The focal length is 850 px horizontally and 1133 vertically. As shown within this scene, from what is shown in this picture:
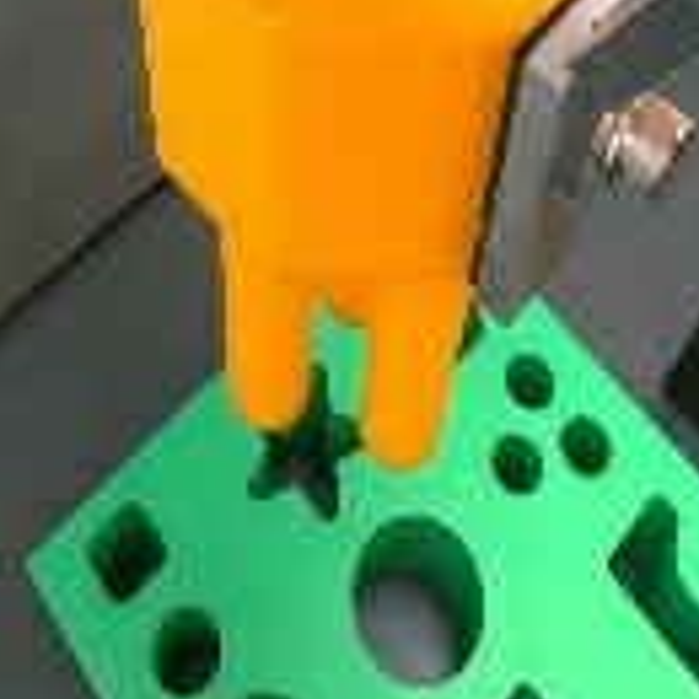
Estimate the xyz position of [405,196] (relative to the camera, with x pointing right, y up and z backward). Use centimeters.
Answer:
(0.9, 1.8, -12.9)

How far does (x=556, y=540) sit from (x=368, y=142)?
0.848ft

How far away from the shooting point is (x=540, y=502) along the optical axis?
361 mm

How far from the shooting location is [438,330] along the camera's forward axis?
0.162 metres

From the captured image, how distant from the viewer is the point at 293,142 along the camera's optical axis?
4.83 inches

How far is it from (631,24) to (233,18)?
0.172ft

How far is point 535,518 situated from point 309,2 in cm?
27.2

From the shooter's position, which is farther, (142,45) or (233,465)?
(142,45)

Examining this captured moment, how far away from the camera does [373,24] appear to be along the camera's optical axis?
113 millimetres

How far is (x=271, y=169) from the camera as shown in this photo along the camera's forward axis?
0.413 ft

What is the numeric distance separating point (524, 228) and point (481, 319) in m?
0.278

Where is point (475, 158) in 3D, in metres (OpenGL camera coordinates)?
(0.019, 0.021, -0.125)

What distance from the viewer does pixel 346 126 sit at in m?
0.121

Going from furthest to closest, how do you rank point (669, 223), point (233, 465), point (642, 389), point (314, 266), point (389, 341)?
point (669, 223) > point (642, 389) > point (233, 465) > point (389, 341) > point (314, 266)

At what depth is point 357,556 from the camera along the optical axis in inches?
13.61

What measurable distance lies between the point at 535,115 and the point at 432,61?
15 millimetres

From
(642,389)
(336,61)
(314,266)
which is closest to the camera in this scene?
(336,61)

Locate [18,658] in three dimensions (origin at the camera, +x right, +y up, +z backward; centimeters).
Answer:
(-14.5, -10.2, -36.8)

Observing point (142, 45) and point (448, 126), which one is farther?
point (142, 45)

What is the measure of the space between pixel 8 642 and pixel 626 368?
0.319 m

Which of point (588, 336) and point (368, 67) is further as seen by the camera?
point (588, 336)

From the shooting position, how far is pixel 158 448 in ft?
1.173

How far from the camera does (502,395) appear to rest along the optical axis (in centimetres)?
37.9
